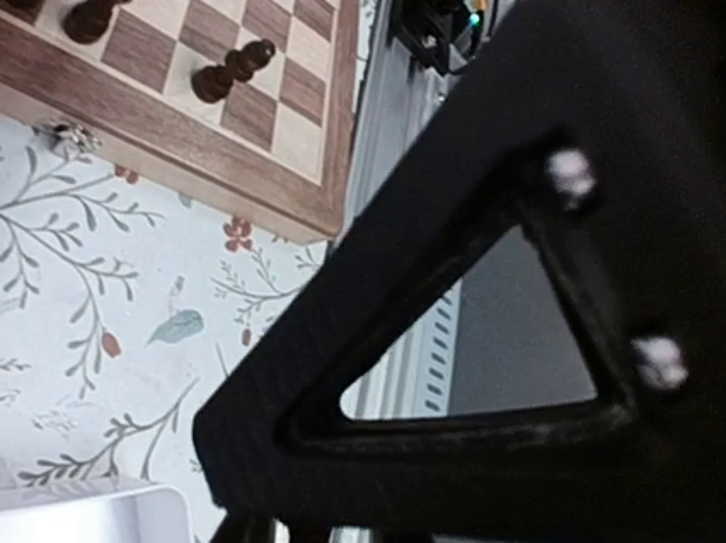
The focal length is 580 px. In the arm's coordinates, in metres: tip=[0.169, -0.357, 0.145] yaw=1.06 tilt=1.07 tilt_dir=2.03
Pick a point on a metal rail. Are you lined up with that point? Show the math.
Metal rail: pixel (374, 148)
Going straight down, the gripper lands at: (49, 453)
Gap right in the image ≈ 0.188 m
Gap up in the image ≈ 0.190 m
Image right, in the arm's axes = (cos(yaw), sin(yaw)) = (cos(1.06), sin(1.06)) = (0.489, 0.872)
Image up, in the arm's axes = (-sin(yaw), cos(yaw)) = (-0.872, 0.489)
Move = gap right * image right + gap up * image up = 0.188 * (0.489, 0.872) + 0.190 * (-0.872, 0.489) = (-0.074, 0.257) m
Target = tip + move = (0.169, -0.357) + (-0.074, 0.257) = (0.095, -0.100) m
Distance to move = sqrt((-0.074)^2 + 0.257^2) = 0.267 m
Lined up (within 0.02 m)? 0.267 >= 0.02, so no
